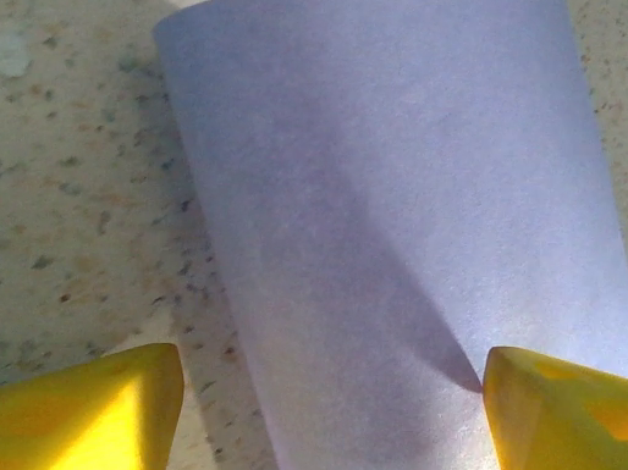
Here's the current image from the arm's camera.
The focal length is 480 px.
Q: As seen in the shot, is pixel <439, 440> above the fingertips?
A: No.
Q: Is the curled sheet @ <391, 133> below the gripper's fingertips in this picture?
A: No.
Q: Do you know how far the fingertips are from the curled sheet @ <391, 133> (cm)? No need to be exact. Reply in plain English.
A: Distance from the claw tips to the curled sheet @ <391, 133> is estimated at 5 cm.
